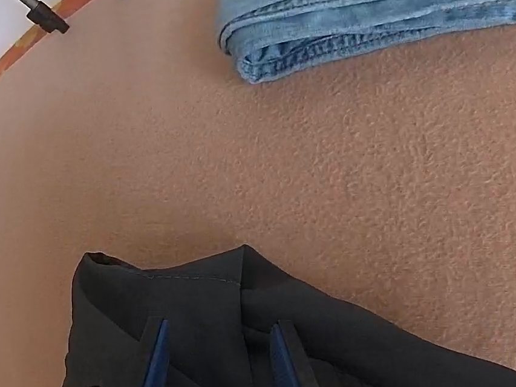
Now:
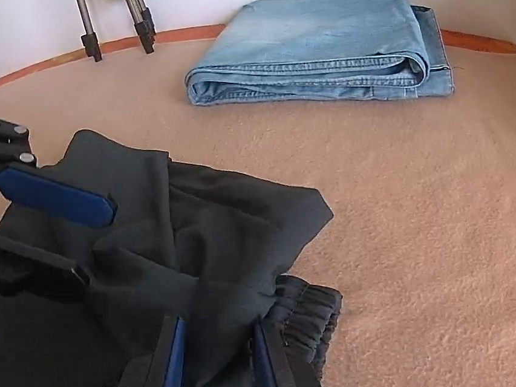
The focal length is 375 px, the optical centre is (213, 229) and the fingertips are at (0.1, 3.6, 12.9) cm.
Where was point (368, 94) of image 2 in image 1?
out of view
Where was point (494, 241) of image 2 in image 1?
out of view
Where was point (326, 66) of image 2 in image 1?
out of view
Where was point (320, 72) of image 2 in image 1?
out of view
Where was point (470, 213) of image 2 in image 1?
out of view
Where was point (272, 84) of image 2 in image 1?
[399, 20]
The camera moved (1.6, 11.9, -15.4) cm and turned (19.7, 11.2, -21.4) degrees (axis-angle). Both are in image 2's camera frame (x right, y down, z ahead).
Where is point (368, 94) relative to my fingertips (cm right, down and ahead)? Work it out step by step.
In image 1: out of view, so can't triangulate
Estimated depth ≈ 29.4 cm
Right of the camera ≈ 13.6 cm
Down from the camera ≈ -11.9 cm
Offset = (right, down, depth) - fingertips = (13.6, -11.9, 29.4) - (0.1, 3.6, 12.9) = (13.5, -15.5, 16.5) cm
Would closing now pinch that exact spot? no
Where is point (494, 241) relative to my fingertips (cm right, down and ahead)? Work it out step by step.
In image 1: out of view, so can't triangulate
Estimated depth ≈ 18.2 cm
Right of the camera ≈ 17.3 cm
Down from the camera ≈ 0.7 cm
Offset = (right, down, depth) - fingertips = (17.3, 0.7, 18.2) - (0.1, 3.6, 12.9) = (17.2, -2.9, 5.3) cm
Would closing now pinch that exact spot? no
